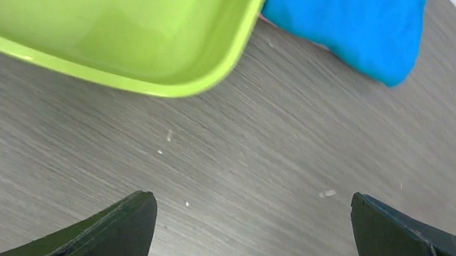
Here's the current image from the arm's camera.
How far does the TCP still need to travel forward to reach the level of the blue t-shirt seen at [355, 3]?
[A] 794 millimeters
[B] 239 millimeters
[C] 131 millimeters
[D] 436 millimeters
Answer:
B
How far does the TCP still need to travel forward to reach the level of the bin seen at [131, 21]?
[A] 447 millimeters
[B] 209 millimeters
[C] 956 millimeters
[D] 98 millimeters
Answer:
B
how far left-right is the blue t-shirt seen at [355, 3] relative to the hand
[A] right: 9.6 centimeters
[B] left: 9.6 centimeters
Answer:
A
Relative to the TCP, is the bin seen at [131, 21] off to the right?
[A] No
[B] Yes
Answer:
A
